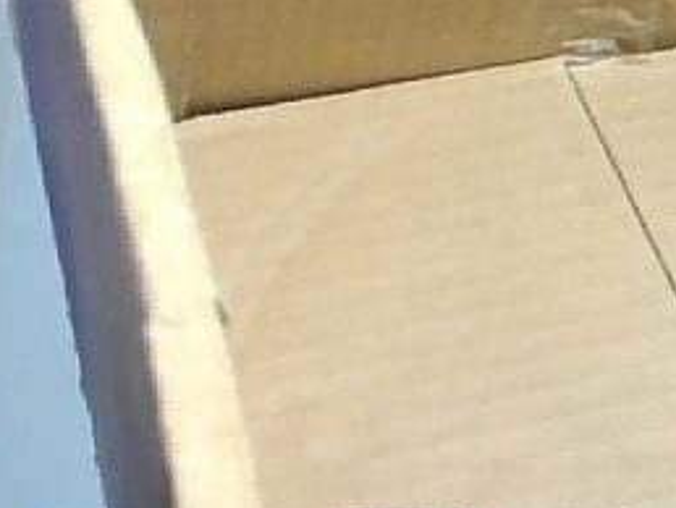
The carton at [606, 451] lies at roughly 31.6 centimeters from the camera.
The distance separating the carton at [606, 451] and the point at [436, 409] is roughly 4.1 centimeters.
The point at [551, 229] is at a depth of 35.0 centimeters.
